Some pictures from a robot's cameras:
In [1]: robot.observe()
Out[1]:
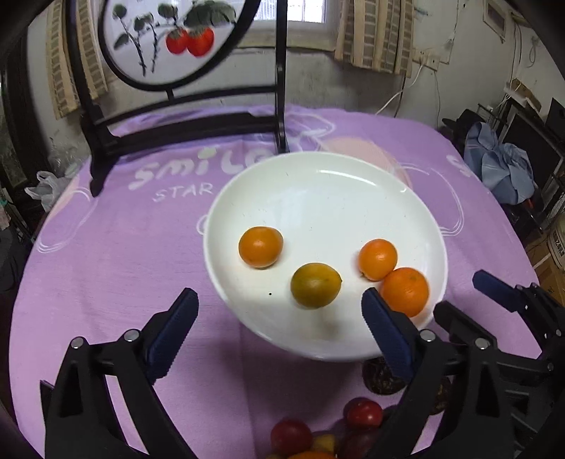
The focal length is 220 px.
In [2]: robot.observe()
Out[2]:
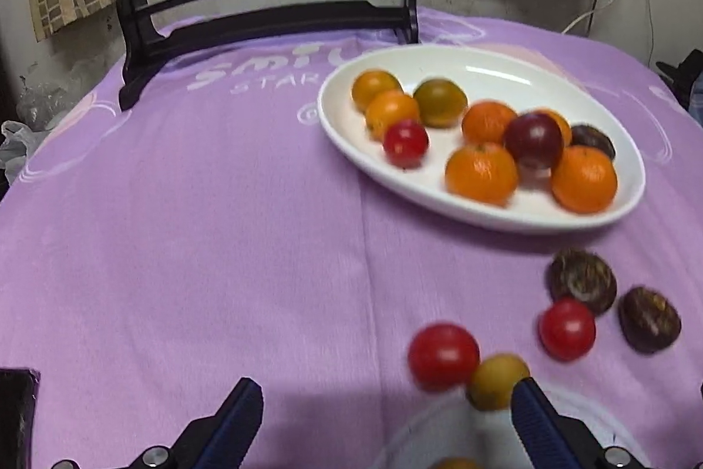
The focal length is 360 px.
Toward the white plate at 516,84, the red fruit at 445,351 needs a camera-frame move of 10.5 centimeters to the right, 22.7 centimeters up and 15.7 centimeters forward.
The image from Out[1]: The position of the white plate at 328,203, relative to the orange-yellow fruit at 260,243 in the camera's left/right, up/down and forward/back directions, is 7.7 centimeters to the right, 4.5 centimeters up and 7.4 centimeters forward.
